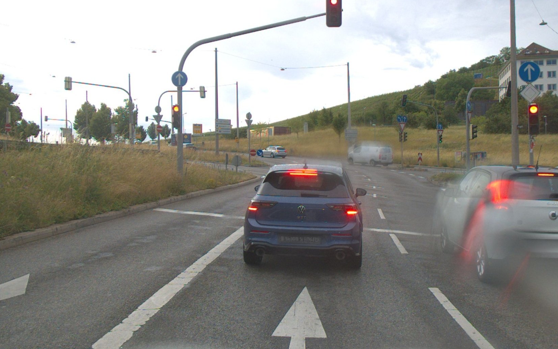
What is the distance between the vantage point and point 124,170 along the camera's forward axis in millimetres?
15901

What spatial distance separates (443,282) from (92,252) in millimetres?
5464

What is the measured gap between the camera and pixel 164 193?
58.6ft

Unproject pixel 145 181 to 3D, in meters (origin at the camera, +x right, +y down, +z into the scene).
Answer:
(-4.03, 0.19, 16.69)

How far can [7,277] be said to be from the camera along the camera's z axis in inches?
282

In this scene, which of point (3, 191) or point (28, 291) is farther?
point (3, 191)

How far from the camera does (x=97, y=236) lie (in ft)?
34.8

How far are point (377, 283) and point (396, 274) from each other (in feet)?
1.87

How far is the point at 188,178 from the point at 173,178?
639 millimetres

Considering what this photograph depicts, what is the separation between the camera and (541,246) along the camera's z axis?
6.60 m

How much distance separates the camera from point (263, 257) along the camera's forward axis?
7827 mm

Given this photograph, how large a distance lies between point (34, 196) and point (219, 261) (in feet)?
14.9

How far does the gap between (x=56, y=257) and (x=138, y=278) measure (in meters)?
1.97

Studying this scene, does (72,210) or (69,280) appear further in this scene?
(72,210)

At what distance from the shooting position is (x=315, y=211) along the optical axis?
7.51 m

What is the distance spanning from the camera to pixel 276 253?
7.52 metres

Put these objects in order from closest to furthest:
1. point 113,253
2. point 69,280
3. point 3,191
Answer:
point 69,280, point 113,253, point 3,191

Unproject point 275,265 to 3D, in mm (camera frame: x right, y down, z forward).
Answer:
(-39, 1189, 7553)

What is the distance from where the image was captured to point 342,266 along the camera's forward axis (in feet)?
24.2

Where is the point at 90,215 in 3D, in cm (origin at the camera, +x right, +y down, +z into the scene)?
(-419, 86, 1237)

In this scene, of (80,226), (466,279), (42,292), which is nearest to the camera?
(42,292)

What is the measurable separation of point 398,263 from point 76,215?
22.6ft

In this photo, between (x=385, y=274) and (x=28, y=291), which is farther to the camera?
(x=385, y=274)
